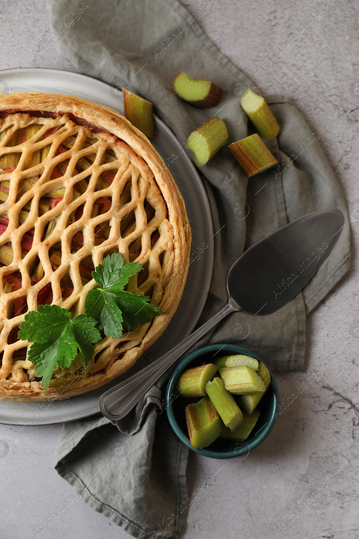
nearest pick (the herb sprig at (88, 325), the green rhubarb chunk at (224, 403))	The herb sprig.
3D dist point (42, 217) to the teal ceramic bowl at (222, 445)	237 millimeters.
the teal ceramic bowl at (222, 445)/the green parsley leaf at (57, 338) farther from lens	The teal ceramic bowl.
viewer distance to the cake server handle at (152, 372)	397 millimeters.
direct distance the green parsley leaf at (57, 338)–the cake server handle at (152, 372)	100 millimeters.
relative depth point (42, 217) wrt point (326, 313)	-101 millimeters.
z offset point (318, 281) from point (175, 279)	80 millimeters.
